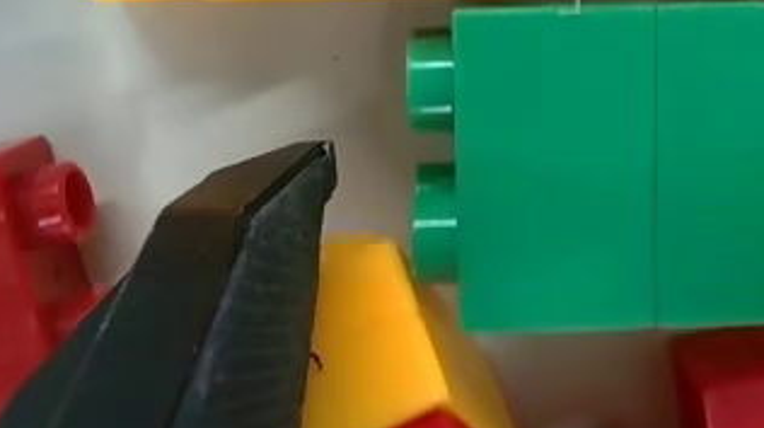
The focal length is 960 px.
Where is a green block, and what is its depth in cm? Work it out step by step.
Pixel: (753, 71)
Edges: (753, 3), (753, 322)
Size in the image = 322 - 3 = 319 px
Real size ≈ 3.1 cm
Depth = focal length × real size / size in the image = 960 × 3.1 / 319 = 9.3 cm
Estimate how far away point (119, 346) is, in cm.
6.5
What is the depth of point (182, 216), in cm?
8.0
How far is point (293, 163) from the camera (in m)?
0.10
